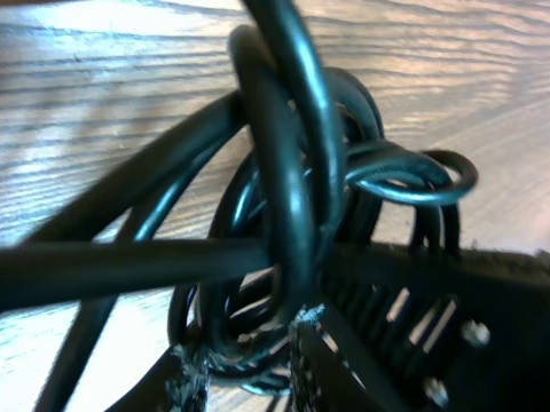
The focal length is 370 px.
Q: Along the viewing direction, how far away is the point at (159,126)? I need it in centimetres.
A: 14.7 centimetres
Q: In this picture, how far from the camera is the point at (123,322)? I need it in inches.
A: 6.5 inches
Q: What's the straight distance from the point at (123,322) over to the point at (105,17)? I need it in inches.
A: 4.9 inches
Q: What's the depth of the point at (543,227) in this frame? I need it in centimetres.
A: 48.8 centimetres
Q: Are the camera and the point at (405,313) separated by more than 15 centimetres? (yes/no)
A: No
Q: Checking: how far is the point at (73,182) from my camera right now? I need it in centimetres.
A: 13.4 centimetres
